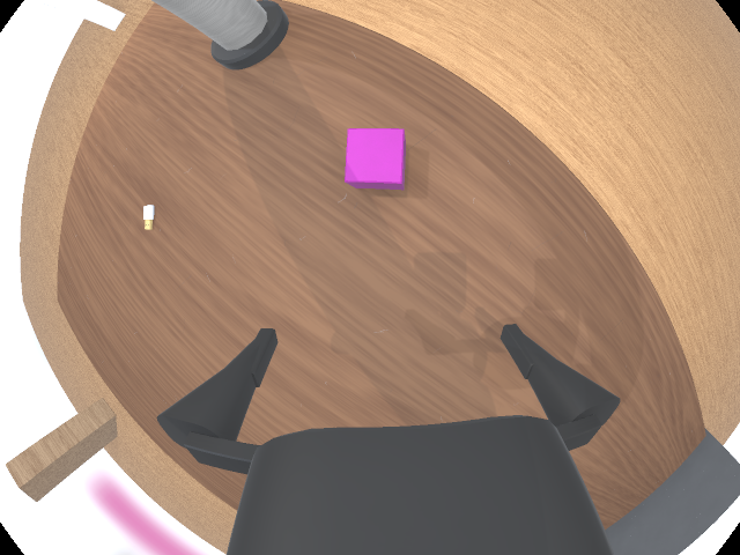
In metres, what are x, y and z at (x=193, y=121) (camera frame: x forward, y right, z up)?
(0.230, -0.197, 0.174)

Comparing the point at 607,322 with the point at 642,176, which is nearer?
the point at 607,322

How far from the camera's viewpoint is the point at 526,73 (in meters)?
0.682

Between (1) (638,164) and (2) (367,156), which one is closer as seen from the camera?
(2) (367,156)

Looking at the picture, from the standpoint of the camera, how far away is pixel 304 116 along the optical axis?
21.4 centimetres

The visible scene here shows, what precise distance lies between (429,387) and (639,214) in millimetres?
1164

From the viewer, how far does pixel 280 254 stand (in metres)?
0.243

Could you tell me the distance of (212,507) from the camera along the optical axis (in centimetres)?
158.7

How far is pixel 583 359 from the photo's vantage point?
216 mm

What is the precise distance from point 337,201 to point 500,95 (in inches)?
34.75

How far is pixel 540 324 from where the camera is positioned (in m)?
0.217

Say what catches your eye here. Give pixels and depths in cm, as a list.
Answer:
- cube (376, 158): 17.6 cm
- USB stick (148, 216): 25.4 cm

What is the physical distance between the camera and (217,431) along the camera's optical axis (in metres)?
0.063

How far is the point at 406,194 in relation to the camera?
0.215 metres

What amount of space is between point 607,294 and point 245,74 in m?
0.427

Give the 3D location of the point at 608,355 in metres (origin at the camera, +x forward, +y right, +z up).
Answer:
(0.210, 0.256, -0.084)

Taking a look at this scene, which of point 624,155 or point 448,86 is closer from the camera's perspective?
point 448,86

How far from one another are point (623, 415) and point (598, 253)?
0.235 m
